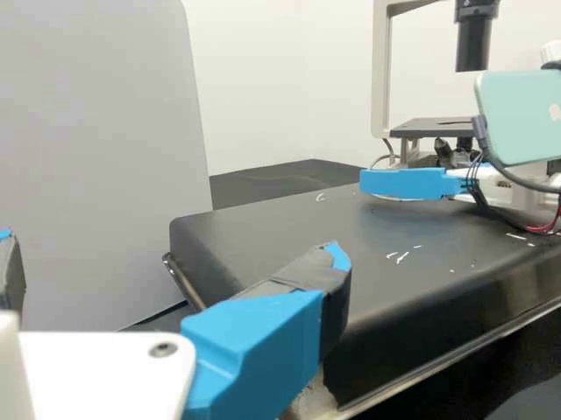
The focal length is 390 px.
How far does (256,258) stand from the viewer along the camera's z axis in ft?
1.047

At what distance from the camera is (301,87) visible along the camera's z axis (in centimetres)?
139.5

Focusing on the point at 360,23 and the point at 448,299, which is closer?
the point at 448,299

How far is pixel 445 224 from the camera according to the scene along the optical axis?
36.0 centimetres

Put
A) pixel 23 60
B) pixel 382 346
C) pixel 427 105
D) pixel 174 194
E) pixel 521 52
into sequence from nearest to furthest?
1. pixel 382 346
2. pixel 23 60
3. pixel 174 194
4. pixel 521 52
5. pixel 427 105

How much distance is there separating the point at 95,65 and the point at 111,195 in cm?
12.9

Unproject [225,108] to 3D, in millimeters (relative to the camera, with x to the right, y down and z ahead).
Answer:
(-171, -327, 1255)

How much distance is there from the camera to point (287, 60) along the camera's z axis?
134.1 centimetres

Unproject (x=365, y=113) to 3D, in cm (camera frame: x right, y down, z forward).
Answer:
(27.2, -30.6, 123.0)

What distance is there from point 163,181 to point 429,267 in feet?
0.994

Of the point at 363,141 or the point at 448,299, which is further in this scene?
the point at 363,141

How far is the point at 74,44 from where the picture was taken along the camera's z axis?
37.0 centimetres

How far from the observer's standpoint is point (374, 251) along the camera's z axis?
31.2cm

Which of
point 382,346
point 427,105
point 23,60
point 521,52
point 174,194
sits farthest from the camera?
point 427,105

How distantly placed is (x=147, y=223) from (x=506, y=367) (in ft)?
1.254

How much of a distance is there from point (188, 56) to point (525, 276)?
1.284 feet

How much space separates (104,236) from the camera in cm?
42.0

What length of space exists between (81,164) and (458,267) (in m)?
0.353

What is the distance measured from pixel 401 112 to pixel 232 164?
55.4 cm

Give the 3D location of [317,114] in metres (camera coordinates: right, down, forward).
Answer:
(0.137, -0.344, 1.389)

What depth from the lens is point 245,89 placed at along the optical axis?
1279mm

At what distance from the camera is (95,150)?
15.68 inches

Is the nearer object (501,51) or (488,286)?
(488,286)
